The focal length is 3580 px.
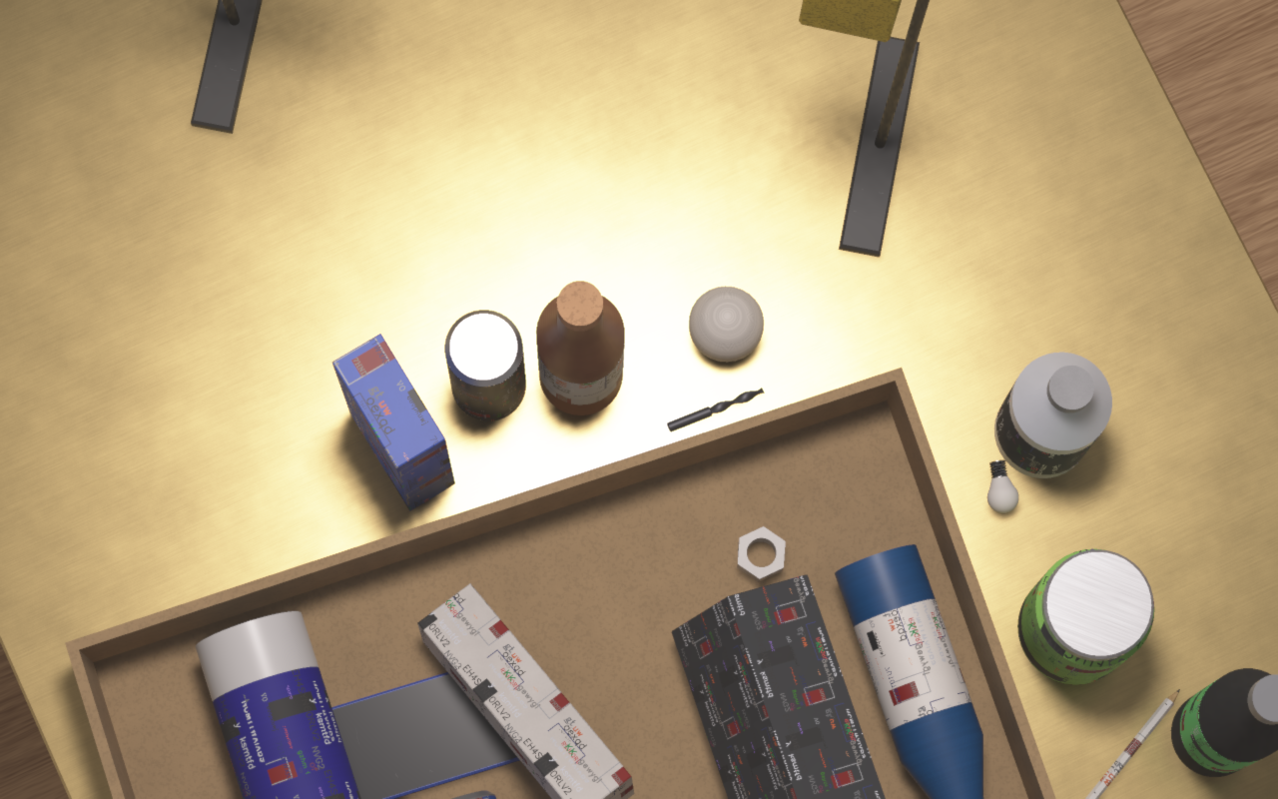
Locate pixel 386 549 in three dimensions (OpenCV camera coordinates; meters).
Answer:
(-0.172, 0.102, 2.443)

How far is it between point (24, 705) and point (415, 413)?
948 mm

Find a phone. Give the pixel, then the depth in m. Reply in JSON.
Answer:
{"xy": [417, 738], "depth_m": 2.476}

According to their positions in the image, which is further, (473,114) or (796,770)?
(473,114)

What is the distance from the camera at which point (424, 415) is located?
2.350 metres

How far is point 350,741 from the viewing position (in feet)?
8.119

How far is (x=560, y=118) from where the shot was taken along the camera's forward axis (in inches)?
101.30

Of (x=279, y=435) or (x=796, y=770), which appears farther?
(x=279, y=435)

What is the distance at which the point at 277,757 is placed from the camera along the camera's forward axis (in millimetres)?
2404

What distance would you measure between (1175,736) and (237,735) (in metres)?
0.644

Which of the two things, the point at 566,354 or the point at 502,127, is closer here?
the point at 566,354

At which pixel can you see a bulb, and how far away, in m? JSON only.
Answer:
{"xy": [1001, 489], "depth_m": 2.504}

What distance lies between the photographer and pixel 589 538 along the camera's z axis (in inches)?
98.91

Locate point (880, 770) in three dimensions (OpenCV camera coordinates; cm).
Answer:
(16.7, 25.7, 248.4)

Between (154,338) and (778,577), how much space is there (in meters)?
0.473

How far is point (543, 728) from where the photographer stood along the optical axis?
242.1cm

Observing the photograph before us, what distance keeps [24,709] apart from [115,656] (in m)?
0.708

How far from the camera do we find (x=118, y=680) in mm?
2489

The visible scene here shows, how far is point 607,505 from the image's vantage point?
2.517 meters
